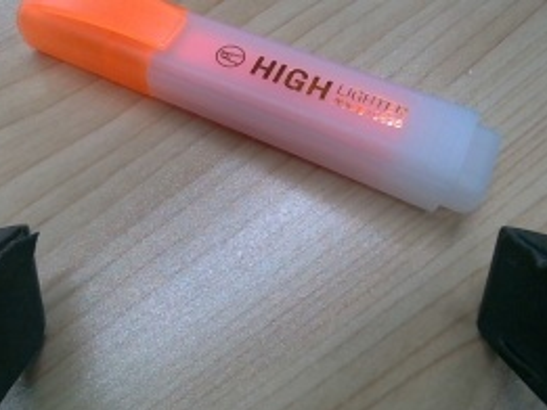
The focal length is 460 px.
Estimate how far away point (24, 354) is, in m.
0.080
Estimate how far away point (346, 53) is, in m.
0.126
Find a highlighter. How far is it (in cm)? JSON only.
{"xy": [382, 132], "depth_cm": 9.8}
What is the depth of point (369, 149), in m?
0.098
